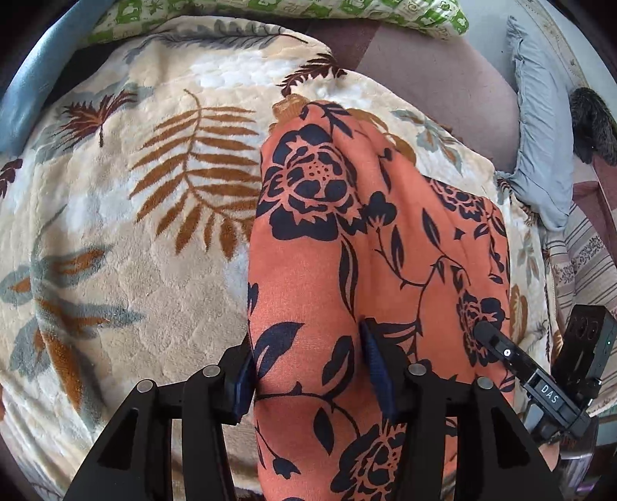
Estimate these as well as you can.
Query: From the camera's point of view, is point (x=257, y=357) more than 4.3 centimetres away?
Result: yes
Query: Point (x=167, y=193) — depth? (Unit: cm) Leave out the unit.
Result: 17.1
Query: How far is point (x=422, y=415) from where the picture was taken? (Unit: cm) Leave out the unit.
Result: 5.3
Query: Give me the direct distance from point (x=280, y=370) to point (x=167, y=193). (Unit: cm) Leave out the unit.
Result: 16.8
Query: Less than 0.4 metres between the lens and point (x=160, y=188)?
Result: yes
